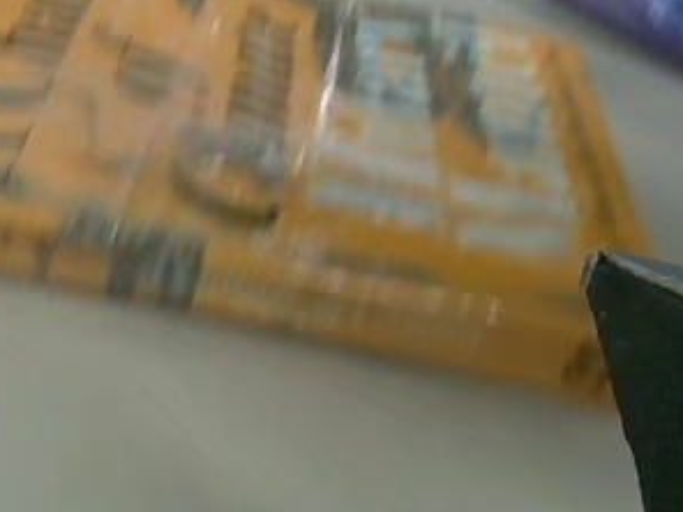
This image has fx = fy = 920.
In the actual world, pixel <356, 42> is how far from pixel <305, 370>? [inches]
5.8 in

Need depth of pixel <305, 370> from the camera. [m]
0.222 m

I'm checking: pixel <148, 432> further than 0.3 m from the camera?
no

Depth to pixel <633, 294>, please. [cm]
9.7 cm

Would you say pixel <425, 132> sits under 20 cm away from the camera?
no

